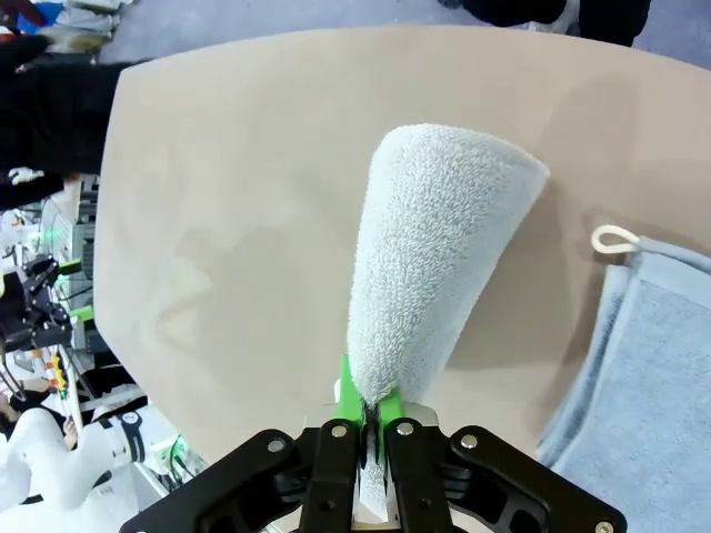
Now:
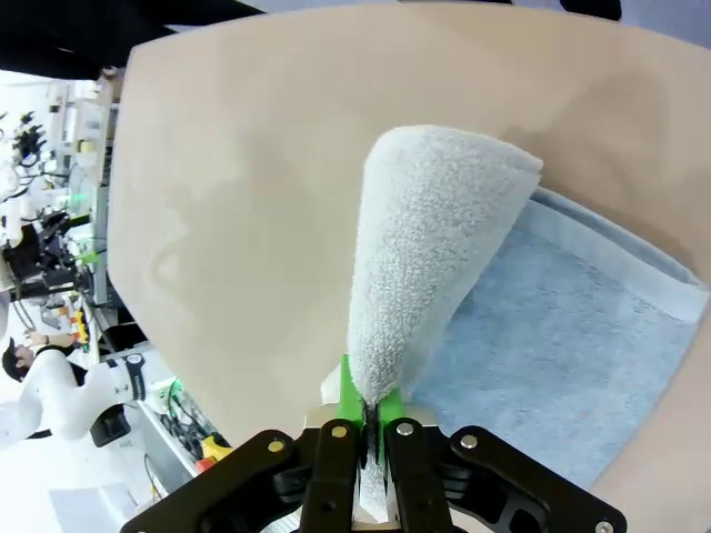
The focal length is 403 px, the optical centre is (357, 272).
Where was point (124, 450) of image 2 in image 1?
[108, 497]
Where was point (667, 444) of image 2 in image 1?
out of view
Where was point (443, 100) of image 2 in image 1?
[574, 145]
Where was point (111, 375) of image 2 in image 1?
[107, 437]
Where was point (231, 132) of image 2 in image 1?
[270, 168]
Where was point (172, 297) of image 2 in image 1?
[185, 357]
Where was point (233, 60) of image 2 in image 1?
[268, 82]
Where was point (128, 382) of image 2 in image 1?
[125, 444]
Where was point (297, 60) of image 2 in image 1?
[365, 84]
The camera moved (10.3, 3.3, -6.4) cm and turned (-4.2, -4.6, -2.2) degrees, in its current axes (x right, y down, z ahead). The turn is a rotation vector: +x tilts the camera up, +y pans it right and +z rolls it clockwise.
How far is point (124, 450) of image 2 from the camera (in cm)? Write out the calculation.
Same point in image 1: (108, 497)
Lens distortion: too large to triangulate
Estimated depth ~ 255.3 cm
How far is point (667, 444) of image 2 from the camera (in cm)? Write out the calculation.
Same point in image 1: out of view, so can't triangulate
Estimated depth ~ 19.1 cm
